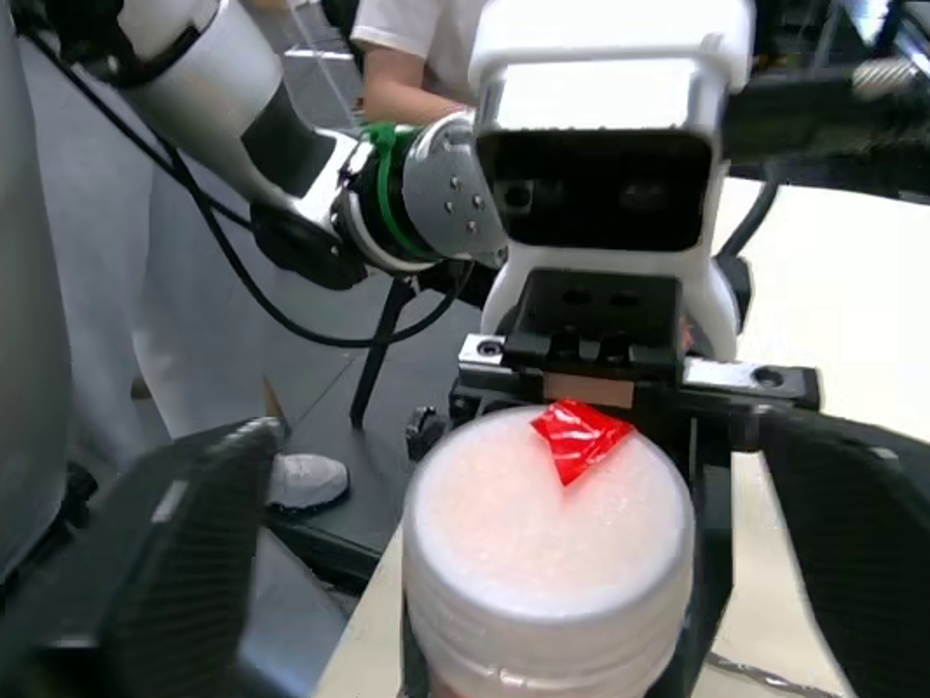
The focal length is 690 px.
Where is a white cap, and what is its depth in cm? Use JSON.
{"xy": [547, 588], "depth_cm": 7.7}
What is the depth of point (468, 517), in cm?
8.5
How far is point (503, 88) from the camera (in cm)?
10.7
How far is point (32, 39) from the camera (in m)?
0.265
